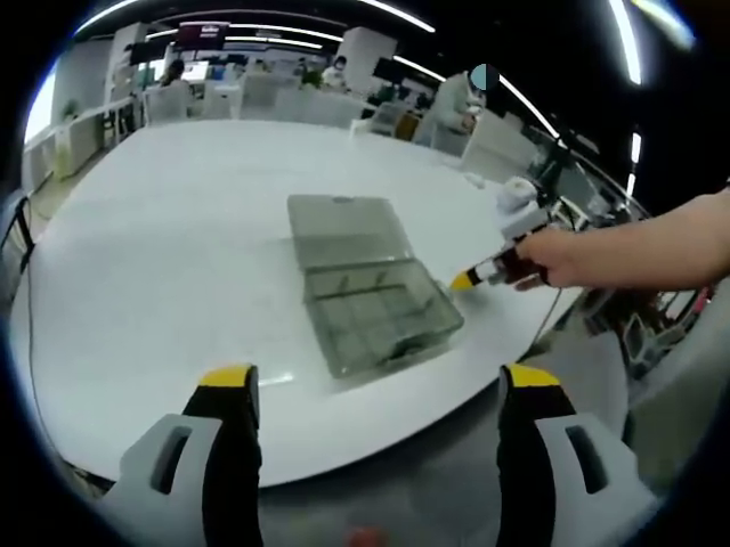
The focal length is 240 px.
how far away is the spot at 428,131 from the spot at 465,357
[cm]
158.3 cm.
Can you tell if the spot at 570,292 is more than 130 cm away from the camera?
No.
Which sits in front relative to the camera, the spot at 375,207 or the spot at 318,80?
The spot at 375,207.
Depth to the spot at 439,127, please. [cm]
138.7 cm.
Which is closer to where the photo was taken from, the spot at 465,357 or the spot at 428,131?
The spot at 465,357.
Could you estimate how far the spot at 303,226 is from the camera in cm?
30.5 cm.
Distance of the spot at 375,207 relative to the spot at 439,127 in cm?
137.2 cm.
How distant is the spot at 570,292 from the spot at 318,80 in cm?
363.4 cm.
